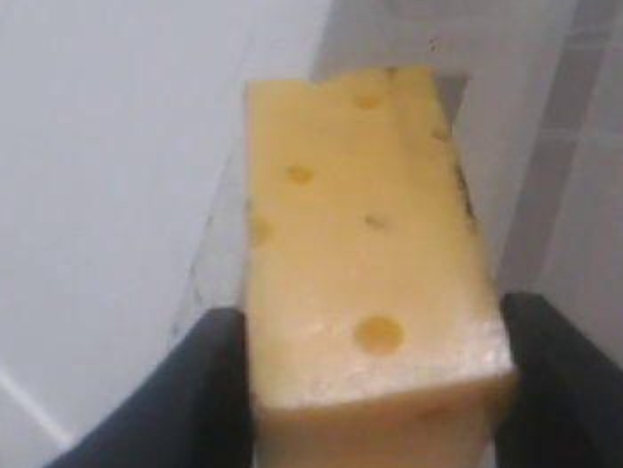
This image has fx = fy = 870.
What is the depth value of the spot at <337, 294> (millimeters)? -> 110 millimeters from the camera.
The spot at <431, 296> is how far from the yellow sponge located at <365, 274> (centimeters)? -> ~0.9 centimeters
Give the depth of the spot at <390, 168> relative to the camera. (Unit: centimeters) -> Around 12.4 centimeters.
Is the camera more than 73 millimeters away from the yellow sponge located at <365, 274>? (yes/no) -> yes
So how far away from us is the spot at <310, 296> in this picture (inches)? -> Approximately 4.3 inches.
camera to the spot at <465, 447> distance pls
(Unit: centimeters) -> Its depth is about 9.3 centimeters.
